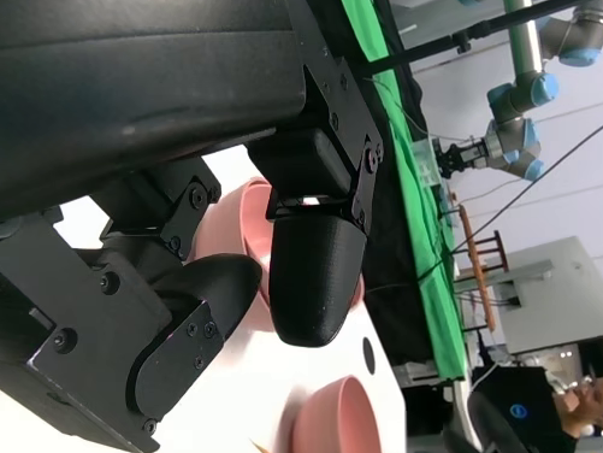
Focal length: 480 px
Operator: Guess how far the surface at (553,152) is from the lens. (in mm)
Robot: ~2217 mm.
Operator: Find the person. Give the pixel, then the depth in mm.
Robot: (573,411), 1664 mm
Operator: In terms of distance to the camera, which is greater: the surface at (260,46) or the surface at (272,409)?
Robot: The surface at (272,409).
